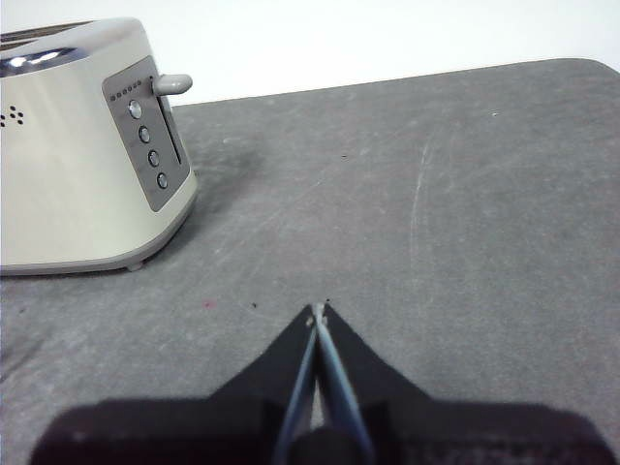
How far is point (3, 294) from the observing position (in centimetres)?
37.9

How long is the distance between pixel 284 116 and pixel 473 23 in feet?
1.054

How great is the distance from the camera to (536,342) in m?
0.257

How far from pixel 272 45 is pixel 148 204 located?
45.9cm

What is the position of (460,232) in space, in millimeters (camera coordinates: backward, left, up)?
(-355, -116, -2)

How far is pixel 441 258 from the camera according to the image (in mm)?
332

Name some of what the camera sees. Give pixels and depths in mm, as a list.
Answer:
- toaster (81,144): 309 mm

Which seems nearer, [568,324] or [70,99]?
[568,324]

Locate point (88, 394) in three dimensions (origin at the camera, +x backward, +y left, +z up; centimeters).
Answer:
(-27.4, 14.3, -10.3)

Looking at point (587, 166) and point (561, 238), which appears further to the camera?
point (587, 166)

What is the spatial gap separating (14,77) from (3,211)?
0.113 m

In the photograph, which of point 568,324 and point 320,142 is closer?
point 568,324

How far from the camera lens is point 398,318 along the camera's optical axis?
28.8 cm

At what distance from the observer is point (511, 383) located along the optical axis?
0.779 ft

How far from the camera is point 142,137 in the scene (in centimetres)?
35.0

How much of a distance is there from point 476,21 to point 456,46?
42mm

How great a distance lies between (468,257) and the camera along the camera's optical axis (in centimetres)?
32.8

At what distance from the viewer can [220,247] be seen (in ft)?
1.280
